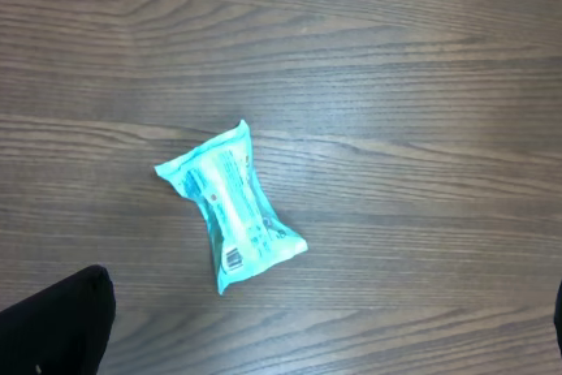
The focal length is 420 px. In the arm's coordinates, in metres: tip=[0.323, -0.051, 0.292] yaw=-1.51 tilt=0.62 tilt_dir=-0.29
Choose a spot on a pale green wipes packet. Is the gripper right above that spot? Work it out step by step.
Pale green wipes packet: pixel (212, 175)
Where the gripper would land: (250, 218)
Error right in the picture ~ -0.031 m
Error up in the picture ~ 0.035 m
Picture right, in the arm's axes = (cos(yaw), sin(yaw)) = (cos(-1.51), sin(-1.51)) = (0.061, -0.998)
Picture up, in the arm's axes = (-sin(yaw), cos(yaw)) = (0.998, 0.061)
Move = error right * picture right + error up * picture up = -0.031 * (0.061, -0.998) + 0.035 * (0.998, 0.061) = (0.033, 0.033) m
Goal = tip + move = (0.323, -0.051) + (0.033, 0.033) = (0.356, -0.018) m
Length of the move = sqrt(0.033**2 + 0.033**2) = 0.047 m
Lined up (within 0.02 m)? 0.047 >= 0.02, so no
